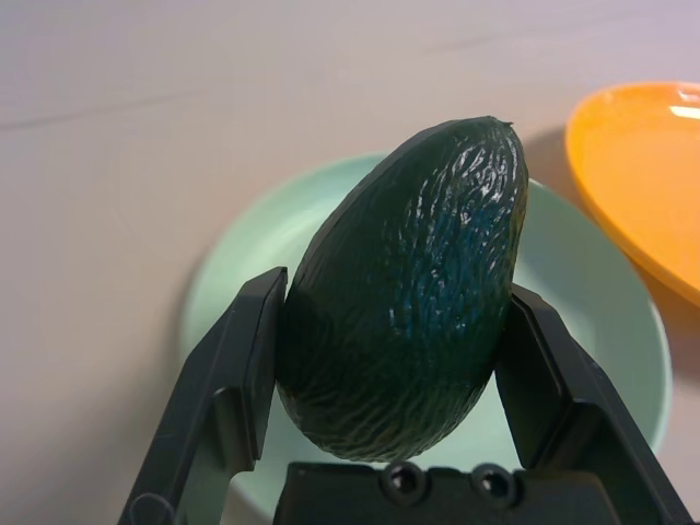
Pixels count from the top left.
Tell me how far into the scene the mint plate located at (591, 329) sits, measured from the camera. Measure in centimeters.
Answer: 16.7 centimeters
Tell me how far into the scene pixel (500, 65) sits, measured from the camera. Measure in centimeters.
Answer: 29.3 centimeters
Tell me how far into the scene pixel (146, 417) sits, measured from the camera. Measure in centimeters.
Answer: 16.7 centimeters
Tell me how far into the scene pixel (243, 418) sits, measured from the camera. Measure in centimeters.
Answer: 8.1 centimeters
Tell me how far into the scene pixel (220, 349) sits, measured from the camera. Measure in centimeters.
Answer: 8.6 centimeters
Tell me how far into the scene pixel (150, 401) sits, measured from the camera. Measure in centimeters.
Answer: 17.2 centimeters
